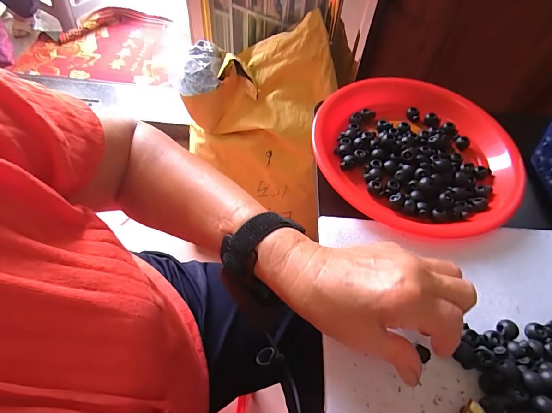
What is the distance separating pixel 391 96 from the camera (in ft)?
1.46

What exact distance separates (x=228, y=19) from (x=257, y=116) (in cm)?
28.9

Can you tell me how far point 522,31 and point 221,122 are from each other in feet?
2.40

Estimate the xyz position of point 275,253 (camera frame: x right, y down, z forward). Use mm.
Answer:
(0, 34, 254)

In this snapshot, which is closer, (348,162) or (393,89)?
(348,162)

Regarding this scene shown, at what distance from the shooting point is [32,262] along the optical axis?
0.597 feet

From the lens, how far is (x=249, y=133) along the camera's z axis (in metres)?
0.89

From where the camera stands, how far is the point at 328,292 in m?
0.23

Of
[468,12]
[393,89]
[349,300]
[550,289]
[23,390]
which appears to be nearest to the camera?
[23,390]

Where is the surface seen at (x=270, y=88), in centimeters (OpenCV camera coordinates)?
(-1.3, -29.5, 86.5)

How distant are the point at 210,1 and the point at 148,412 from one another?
95.5 centimetres

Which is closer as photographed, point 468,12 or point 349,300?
point 349,300

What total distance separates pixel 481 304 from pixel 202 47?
824 mm

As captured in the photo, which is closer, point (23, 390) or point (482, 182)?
point (23, 390)

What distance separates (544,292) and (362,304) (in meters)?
0.21

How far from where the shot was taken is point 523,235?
34.8 centimetres

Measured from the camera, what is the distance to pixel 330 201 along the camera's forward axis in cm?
35.3

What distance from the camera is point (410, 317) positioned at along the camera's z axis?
21.1cm

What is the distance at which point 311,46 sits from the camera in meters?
0.77

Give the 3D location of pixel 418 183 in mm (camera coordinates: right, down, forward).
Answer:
(149, -24, 361)

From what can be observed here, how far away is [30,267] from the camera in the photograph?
0.592 ft

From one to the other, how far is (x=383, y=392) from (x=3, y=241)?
0.870ft

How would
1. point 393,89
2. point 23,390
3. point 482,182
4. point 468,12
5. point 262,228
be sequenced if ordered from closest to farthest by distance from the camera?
point 23,390
point 262,228
point 482,182
point 393,89
point 468,12
